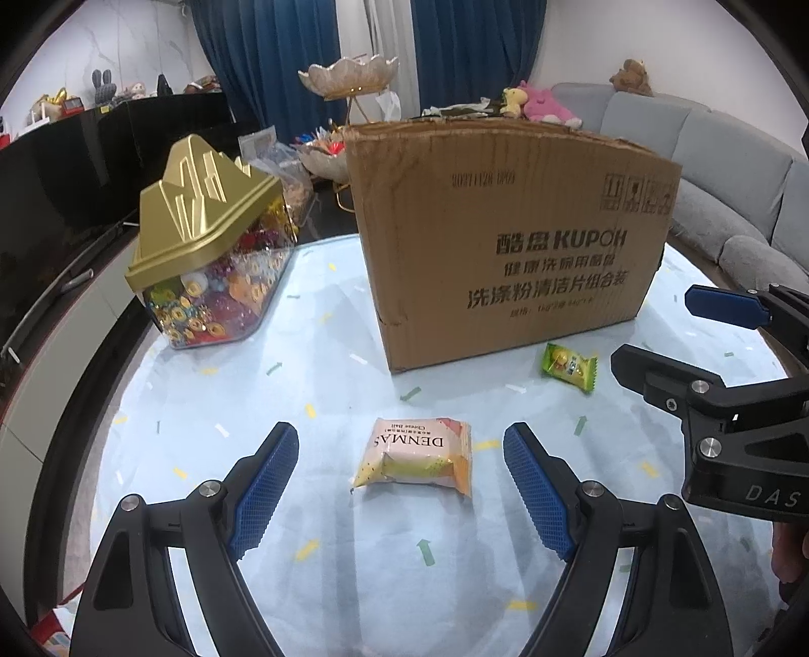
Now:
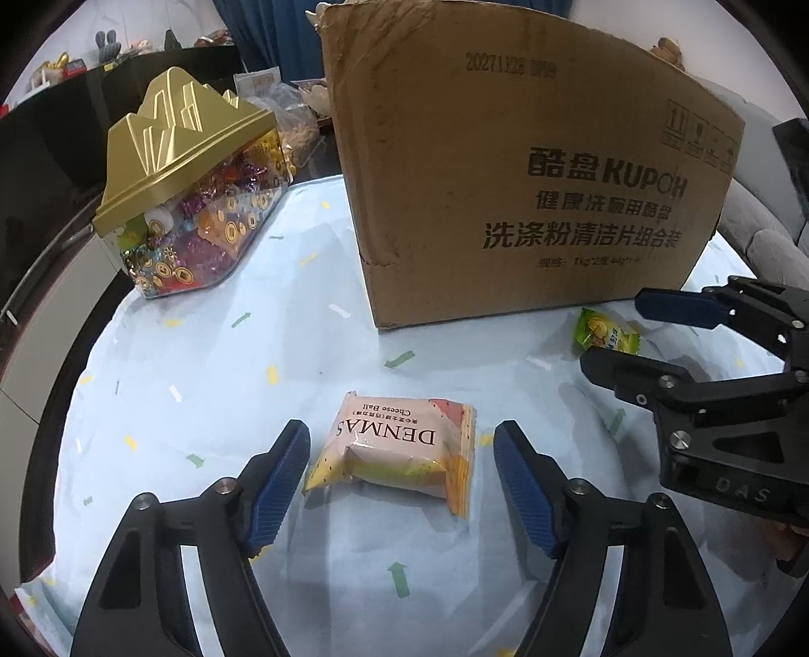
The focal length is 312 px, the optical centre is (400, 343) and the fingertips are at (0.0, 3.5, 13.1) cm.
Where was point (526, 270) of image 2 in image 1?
[500, 320]
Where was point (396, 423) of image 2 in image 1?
[415, 435]
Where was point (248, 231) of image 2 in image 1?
[267, 290]
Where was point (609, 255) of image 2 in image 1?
[565, 300]
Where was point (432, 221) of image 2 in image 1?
[429, 293]
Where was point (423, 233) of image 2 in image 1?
[423, 301]
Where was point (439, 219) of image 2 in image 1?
[434, 291]
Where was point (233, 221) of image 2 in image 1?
[257, 282]
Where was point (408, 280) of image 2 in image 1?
[414, 334]
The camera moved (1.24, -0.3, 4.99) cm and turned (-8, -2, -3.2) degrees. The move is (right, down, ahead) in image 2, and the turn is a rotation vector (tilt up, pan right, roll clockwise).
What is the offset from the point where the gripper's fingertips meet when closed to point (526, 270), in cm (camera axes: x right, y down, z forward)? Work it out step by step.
Same point in image 1: (500, 320)
Lens distortion: too large to triangulate
Estimated depth ≈ 13.9 cm
Right of the camera ≈ 6.0 cm
Down from the camera ≈ -3.5 cm
From the fingertips = (right, down, depth) - fingertips = (6.0, -3.5, 13.9) - (0.0, 3.5, 13.1) = (6.0, -7.0, 0.8) cm
Between the fingers? no
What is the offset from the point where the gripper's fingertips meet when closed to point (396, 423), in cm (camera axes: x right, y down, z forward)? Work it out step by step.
Same point in image 1: (415, 435)
Lens distortion: too large to triangulate
Estimated depth ≈ 10.5 cm
Right of the camera = (x - centre x) · depth / focal length = (396 - 400) · 10.5 / 312 = -0.1 cm
Down from the camera = (y - centre y) · depth / focal length = (423 - 343) · 10.5 / 312 = 2.7 cm
From the fingertips = (right, down, depth) - fingertips = (-0.1, 2.7, 10.5) - (0.0, 3.5, 13.1) = (-0.1, -0.8, -2.6) cm
Between the fingers? maybe
